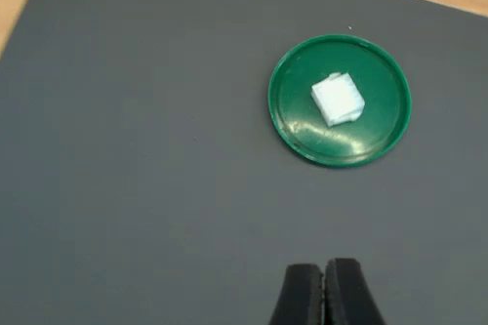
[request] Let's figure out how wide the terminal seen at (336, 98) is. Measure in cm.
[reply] 2.7 cm
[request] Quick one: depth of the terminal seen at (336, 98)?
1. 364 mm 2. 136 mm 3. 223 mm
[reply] 1
